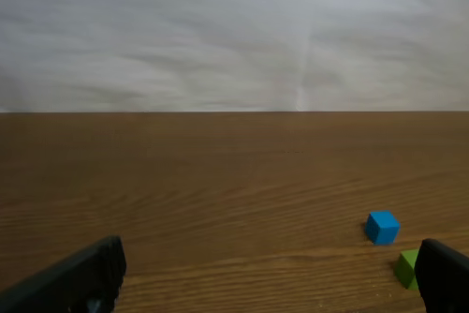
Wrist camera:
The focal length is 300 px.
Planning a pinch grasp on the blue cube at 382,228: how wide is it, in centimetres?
It's about 4.1 cm across.
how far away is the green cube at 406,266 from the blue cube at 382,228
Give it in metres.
My estimate is 0.049 m.
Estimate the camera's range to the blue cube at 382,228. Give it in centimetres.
I'd say 34.7 cm.
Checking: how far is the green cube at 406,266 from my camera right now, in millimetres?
Somewhere near 309 mm.
